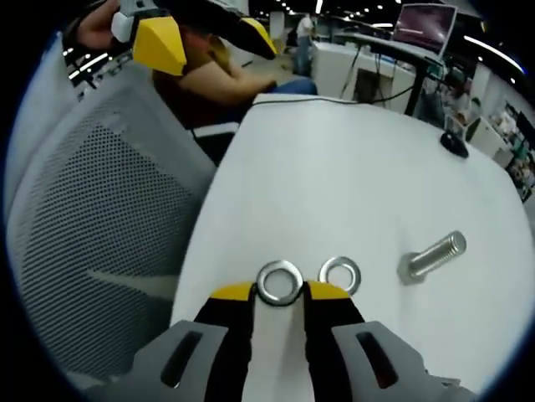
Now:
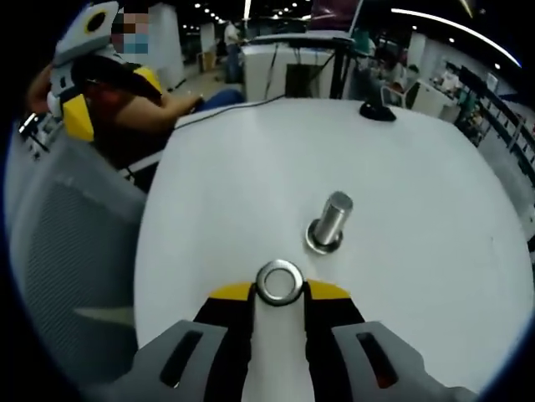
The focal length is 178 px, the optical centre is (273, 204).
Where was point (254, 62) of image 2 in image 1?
[328, 59]
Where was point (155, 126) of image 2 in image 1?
[225, 97]
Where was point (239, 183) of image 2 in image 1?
[334, 184]
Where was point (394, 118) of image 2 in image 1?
[467, 155]
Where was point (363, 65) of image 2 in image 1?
[430, 87]
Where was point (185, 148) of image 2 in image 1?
[268, 127]
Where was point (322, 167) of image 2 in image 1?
[412, 190]
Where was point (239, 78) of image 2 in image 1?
[307, 72]
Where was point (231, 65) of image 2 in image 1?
[299, 57]
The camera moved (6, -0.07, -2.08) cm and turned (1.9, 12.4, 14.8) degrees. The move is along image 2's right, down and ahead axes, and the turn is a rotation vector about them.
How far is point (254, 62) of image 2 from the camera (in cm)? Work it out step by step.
Same point in image 1: (328, 59)
Lens distortion: too large to triangulate
Depth by eye ≈ 137.6 cm
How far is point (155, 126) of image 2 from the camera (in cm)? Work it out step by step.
Same point in image 1: (225, 97)
Lens distortion: too large to triangulate
Depth by eye ≈ 42.4 cm
